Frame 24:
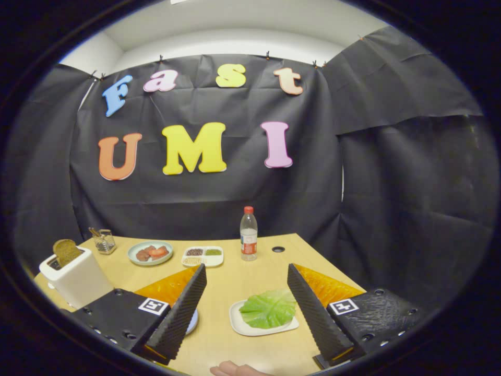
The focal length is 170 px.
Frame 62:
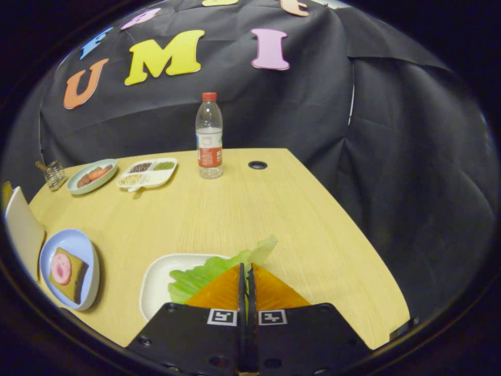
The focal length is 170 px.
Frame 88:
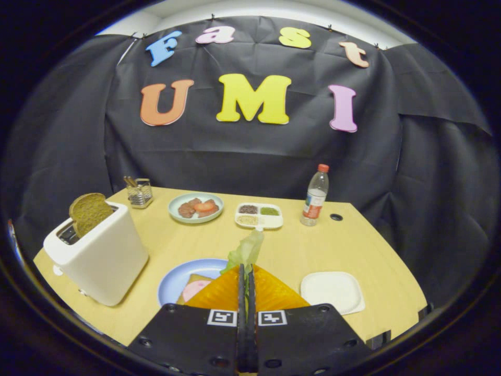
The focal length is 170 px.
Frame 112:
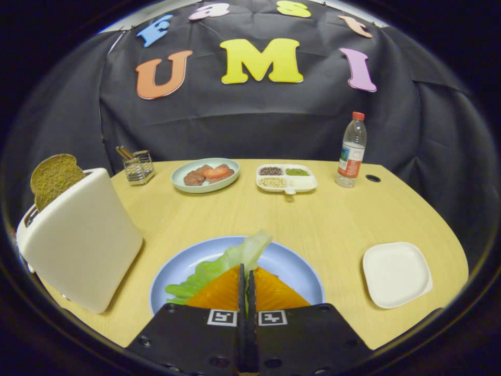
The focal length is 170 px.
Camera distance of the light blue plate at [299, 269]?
18.4 cm
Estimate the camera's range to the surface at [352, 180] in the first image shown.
84.9 cm
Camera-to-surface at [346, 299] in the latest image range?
14.3 cm
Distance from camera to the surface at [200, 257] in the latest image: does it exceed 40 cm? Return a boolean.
False
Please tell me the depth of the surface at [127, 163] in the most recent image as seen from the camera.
41.5 cm
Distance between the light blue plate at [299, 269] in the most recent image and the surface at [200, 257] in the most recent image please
13.7 cm
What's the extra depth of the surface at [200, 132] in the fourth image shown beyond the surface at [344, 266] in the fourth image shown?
49.7 cm
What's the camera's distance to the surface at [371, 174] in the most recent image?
49.9 cm
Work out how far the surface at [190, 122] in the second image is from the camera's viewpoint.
62.7 cm
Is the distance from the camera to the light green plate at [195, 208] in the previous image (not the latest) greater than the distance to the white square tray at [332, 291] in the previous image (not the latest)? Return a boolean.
True
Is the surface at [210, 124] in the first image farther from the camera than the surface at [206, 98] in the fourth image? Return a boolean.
True
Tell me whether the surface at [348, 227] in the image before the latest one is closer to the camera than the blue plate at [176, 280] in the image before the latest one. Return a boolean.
False
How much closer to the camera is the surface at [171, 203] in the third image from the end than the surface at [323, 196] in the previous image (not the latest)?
17.2 cm
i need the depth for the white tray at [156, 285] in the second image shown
16.0 cm
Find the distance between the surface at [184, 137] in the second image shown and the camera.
66.2 cm
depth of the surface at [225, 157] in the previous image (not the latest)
81.3 cm
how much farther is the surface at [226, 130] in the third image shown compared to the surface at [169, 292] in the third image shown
54.1 cm
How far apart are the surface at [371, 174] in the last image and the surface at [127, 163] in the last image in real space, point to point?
83.2 cm
